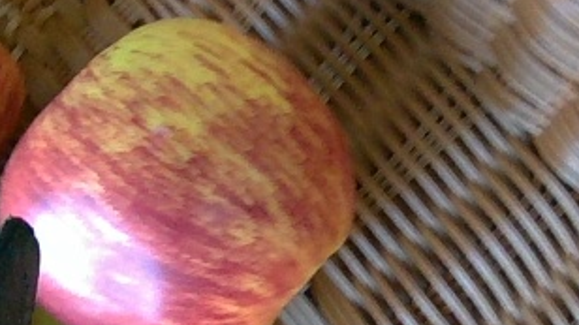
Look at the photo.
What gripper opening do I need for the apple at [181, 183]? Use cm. around 7 centimeters
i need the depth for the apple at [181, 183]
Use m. around 0.14 meters
